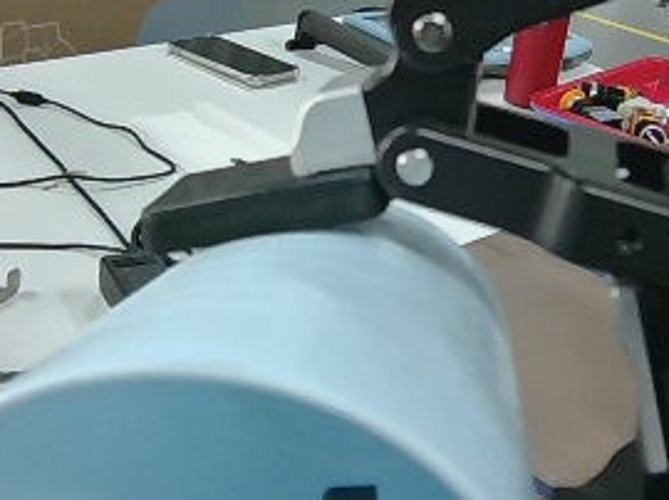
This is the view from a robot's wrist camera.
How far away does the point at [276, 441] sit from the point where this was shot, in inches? 7.1 in
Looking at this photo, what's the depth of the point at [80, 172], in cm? 108.9 cm
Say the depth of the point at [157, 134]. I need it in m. 1.181 m
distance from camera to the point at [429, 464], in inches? 5.0 in
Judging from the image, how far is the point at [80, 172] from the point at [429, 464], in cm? 99.9 cm
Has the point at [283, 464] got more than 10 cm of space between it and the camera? yes
